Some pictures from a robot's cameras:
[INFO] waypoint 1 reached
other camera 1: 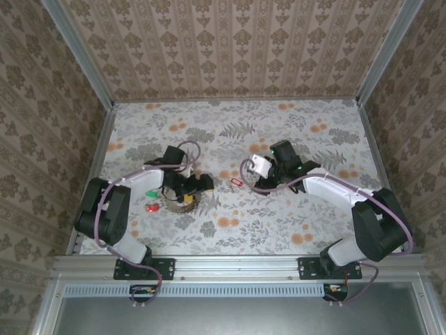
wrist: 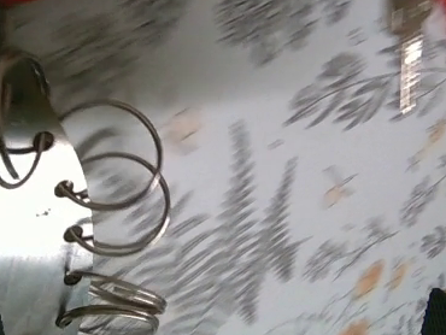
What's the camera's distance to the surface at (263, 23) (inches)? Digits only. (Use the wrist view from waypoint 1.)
4.4
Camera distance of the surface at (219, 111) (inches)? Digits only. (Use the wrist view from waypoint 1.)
4.5
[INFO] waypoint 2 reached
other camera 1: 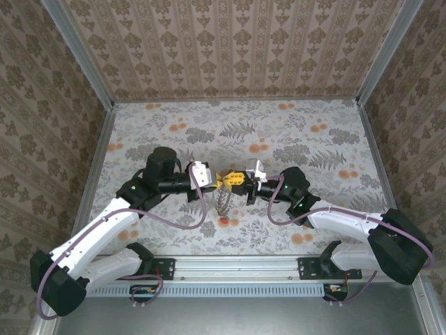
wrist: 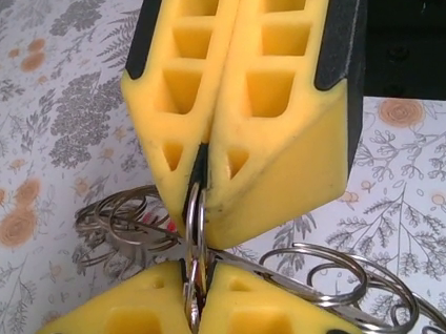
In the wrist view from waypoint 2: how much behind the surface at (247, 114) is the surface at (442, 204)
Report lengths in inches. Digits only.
10.1
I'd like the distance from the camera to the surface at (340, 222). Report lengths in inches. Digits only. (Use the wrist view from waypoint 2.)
13.8
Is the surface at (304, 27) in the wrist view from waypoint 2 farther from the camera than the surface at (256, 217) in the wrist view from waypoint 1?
No
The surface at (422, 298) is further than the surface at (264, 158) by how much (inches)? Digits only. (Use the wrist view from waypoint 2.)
8.6
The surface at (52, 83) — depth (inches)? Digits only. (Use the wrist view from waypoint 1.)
3.4
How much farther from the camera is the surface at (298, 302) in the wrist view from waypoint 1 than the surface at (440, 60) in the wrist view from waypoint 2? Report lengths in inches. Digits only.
2.1
